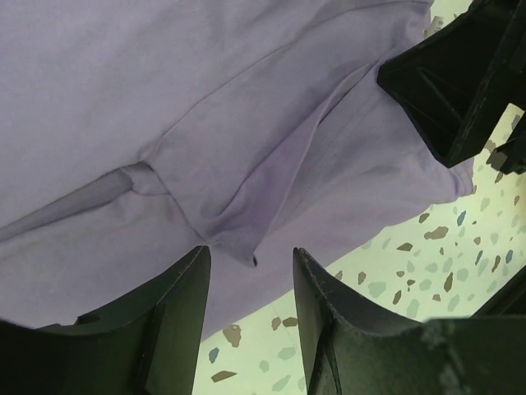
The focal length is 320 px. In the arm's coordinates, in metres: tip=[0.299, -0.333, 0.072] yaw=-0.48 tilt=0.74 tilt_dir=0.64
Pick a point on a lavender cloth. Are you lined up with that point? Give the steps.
Lavender cloth: pixel (243, 115)
Going straight down, the gripper lands at: (224, 227)
Gap right in the image ≈ 0.018 m
Gap up in the image ≈ 0.066 m
Image right, in the arm's axes = (cos(yaw), sin(yaw)) = (cos(-0.48), sin(-0.48)) = (0.887, -0.462)
Image up, in the arm's axes = (-sin(yaw), cos(yaw)) = (0.462, 0.887)
Move = gap right × image right + gap up × image up = 0.018 × (0.887, -0.462) + 0.066 × (0.462, 0.887) = (0.046, 0.050) m
Target = tip + move = (0.299, -0.333) + (0.046, 0.050) = (0.345, -0.283) m
Length of the move = √(0.046² + 0.050²) = 0.068 m
Lined up (within 0.02 m)? 0.068 ≥ 0.02, so no
